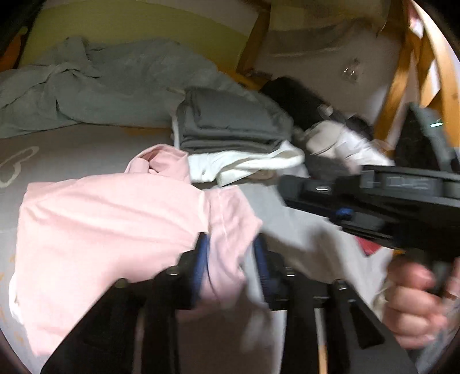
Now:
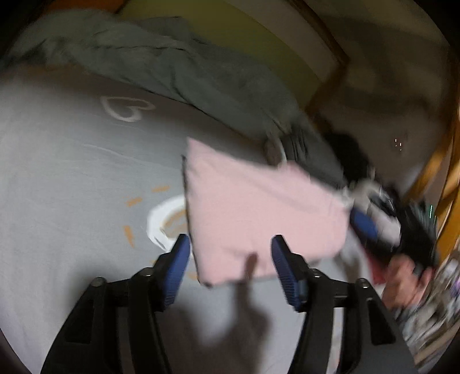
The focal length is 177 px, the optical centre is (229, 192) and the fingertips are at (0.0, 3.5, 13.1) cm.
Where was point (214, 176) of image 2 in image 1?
[31, 227]
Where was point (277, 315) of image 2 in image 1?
out of view
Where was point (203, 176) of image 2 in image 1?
[22, 233]
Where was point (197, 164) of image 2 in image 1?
[20, 219]
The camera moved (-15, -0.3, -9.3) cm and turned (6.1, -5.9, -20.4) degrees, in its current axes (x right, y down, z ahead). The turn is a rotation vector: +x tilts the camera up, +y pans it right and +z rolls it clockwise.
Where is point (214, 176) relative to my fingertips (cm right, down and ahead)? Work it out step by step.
Same point in image 1: (31, 227)
Lens distortion: too large to triangulate
Depth by eye ≈ 18.0 cm
Right of the camera = (x - centre x) · depth / focal length = (214 - 229) · 18.0 / 177 = -1.5 cm
Down from the camera = (y - centre y) · depth / focal length = (176 - 192) · 18.0 / 177 = -1.6 cm
From the fingertips = (right, down, depth) - fingertips = (-1.5, -1.6, 18.0) - (0.0, 3.5, 13.1) = (-1.5, -5.1, 4.9) cm
Would closing now pinch that exact spot? no
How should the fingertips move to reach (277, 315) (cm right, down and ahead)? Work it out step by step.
Same point in image 1: out of view, so can't triangulate
Depth by eye ≈ 12.4 cm
Right of the camera ≈ 4.2 cm
Down from the camera ≈ 10.8 cm
From the fingertips = (right, down, depth) - fingertips = (4.2, 10.8, 12.4) - (0.0, 3.5, 13.1) = (4.2, 7.3, -0.7) cm
Would closing now pinch that exact spot? no
